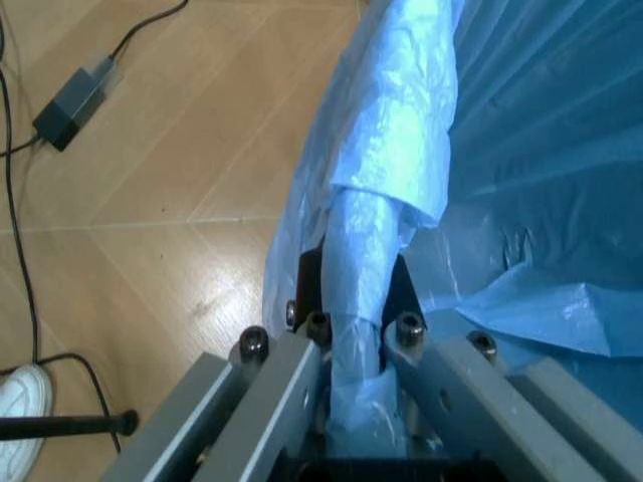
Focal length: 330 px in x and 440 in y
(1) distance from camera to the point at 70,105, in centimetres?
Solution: Around 64.1 centimetres.
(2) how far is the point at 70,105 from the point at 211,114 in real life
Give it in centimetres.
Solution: They're about 26.8 centimetres apart.
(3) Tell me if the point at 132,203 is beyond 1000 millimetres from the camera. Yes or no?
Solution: No
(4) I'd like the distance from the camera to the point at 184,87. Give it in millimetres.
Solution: About 710 millimetres.
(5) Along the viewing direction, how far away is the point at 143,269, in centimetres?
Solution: 63.5 centimetres, roughly.
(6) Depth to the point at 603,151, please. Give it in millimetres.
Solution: It's 191 millimetres away.
